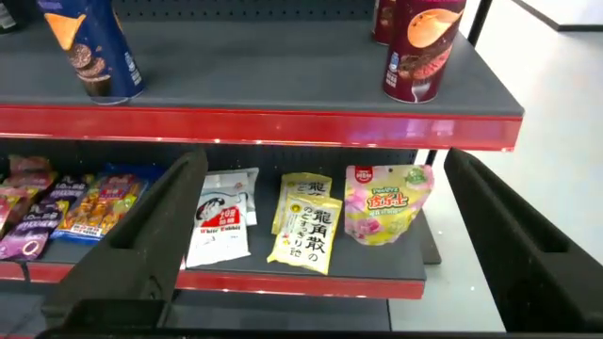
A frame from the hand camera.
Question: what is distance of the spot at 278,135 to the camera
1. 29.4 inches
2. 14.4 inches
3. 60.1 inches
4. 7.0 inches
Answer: 2

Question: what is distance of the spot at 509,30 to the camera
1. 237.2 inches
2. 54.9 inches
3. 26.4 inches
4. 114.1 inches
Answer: 4

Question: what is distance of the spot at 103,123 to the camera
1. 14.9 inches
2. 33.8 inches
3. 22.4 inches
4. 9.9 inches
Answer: 1

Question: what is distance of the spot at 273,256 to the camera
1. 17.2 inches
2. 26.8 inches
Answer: 2

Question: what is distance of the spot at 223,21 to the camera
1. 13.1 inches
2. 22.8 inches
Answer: 2

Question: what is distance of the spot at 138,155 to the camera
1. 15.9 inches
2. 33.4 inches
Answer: 2

